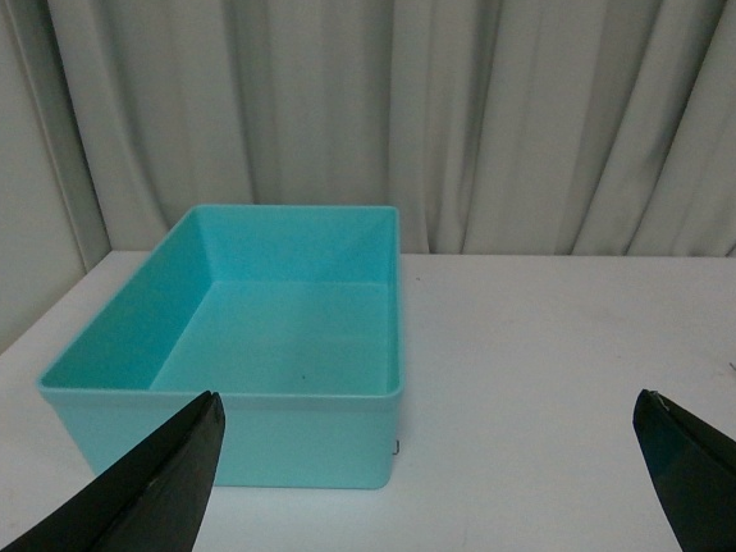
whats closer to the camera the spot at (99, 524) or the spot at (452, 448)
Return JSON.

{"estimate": "spot at (99, 524)"}

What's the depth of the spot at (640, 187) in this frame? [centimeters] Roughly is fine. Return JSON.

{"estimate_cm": 63}

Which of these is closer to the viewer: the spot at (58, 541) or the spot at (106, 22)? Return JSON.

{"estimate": "spot at (58, 541)"}

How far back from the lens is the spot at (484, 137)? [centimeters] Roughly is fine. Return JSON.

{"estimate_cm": 60}

